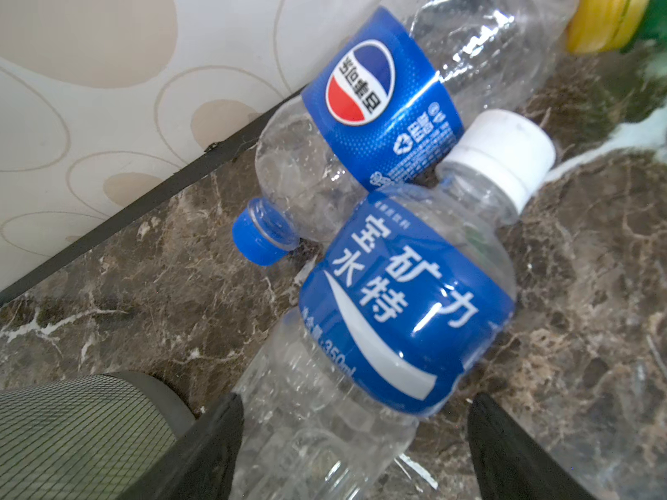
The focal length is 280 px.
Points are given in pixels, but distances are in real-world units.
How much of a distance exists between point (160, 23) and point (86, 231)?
23.7 cm

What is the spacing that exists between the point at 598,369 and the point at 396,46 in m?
0.13

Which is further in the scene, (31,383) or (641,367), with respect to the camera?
(31,383)

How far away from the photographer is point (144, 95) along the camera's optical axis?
20.0 cm

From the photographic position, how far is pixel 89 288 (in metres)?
0.26

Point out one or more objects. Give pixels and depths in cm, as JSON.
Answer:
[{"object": "Pepsi bottle", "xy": [374, 109], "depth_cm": 9.6}]

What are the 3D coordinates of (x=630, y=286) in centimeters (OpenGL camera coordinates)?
(11.2, -1.3, -9.6)

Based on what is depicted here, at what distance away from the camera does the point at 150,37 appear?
0.17 m

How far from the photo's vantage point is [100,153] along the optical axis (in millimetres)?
233

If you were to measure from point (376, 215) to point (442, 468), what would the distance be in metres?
0.11

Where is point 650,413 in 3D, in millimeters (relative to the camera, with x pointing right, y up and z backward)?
(112, -54, -89)

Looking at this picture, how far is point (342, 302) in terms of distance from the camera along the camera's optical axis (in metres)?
0.08

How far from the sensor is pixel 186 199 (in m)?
0.22

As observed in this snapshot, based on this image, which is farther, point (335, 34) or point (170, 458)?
point (335, 34)

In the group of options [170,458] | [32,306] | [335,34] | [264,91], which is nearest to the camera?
[170,458]

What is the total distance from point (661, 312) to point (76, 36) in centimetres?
29.7

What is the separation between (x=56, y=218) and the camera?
0.29 metres

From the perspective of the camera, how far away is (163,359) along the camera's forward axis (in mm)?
207
